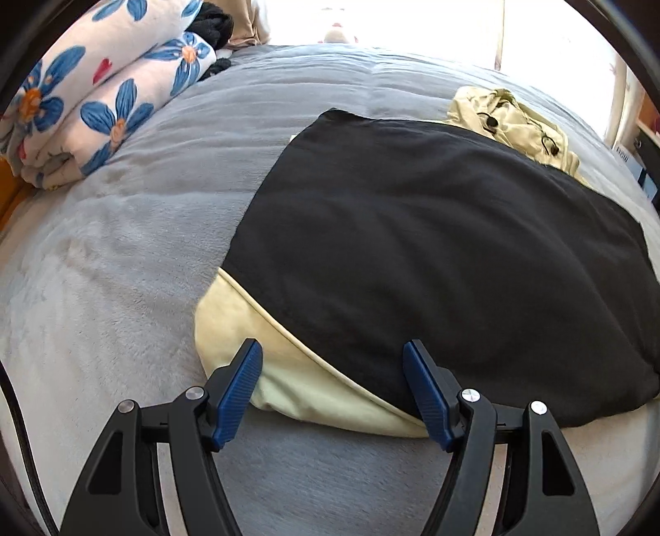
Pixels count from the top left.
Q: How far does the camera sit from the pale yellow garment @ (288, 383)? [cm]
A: 10.5 centimeters.
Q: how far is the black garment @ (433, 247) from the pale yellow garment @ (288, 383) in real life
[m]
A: 0.109 meters.
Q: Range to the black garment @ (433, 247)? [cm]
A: 14.0 centimeters.
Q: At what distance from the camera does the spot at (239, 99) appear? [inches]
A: 13.4 inches.
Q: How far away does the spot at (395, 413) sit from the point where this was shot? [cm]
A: 9.7 centimeters.
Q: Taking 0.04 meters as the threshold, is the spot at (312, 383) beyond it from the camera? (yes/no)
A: Yes.
